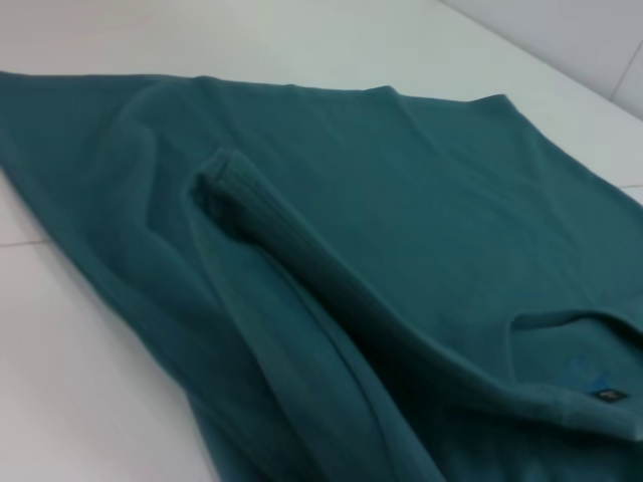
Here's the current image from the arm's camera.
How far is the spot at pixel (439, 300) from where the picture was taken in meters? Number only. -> 0.356
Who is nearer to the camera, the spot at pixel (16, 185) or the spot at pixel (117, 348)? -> spot at pixel (117, 348)
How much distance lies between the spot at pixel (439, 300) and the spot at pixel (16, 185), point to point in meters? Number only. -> 0.243
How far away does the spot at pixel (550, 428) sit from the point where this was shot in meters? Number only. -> 0.286
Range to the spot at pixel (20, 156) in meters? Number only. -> 0.353
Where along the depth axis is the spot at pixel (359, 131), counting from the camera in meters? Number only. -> 0.523
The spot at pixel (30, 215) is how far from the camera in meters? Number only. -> 0.324
